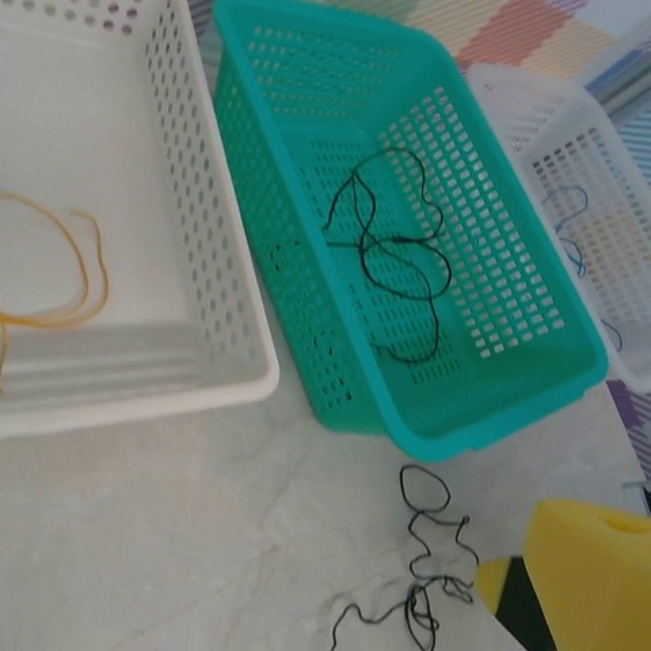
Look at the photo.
How far must you still advance to be level with the white basket @ (61, 102) (cm)? Roughly is fine. Just the number.
36
How far must the arm move sideways so the gripper is aligned with the white basket @ (61, 102) (cm)? Roughly is fine.
14 left
